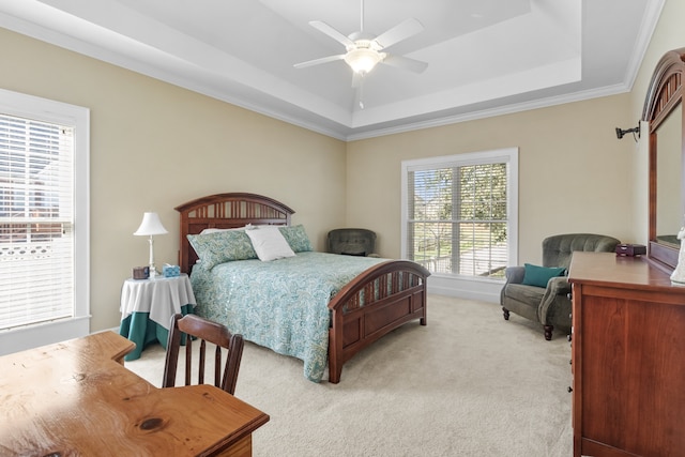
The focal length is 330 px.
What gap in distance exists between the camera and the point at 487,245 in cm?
491

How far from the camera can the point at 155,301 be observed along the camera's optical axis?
304cm

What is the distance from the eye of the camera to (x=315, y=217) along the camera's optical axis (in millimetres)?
5719

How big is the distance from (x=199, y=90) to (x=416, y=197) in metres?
3.54

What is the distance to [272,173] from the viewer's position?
498 centimetres

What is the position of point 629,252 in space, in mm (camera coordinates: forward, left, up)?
(2434, -2098, -172)

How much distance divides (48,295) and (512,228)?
530cm

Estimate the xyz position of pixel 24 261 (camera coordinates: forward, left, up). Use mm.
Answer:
(2816, 2690, -280)

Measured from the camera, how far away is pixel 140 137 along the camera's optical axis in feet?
11.5

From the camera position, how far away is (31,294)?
286 centimetres

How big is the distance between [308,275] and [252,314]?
674mm

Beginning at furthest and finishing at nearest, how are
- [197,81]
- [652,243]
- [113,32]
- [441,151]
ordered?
[441,151], [197,81], [113,32], [652,243]

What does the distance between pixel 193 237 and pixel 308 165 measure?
2521 mm

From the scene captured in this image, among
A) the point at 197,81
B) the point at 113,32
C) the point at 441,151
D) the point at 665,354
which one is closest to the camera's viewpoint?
the point at 665,354

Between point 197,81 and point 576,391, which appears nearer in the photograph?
point 576,391

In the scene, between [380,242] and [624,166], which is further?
[380,242]

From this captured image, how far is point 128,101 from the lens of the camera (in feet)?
11.2

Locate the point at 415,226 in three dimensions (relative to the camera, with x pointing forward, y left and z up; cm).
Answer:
(562, -124, 4)

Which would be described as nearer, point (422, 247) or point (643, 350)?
point (643, 350)

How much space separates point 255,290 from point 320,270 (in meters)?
0.61

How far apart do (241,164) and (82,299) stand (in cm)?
235

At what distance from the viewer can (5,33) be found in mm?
2672

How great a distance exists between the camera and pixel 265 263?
3521mm
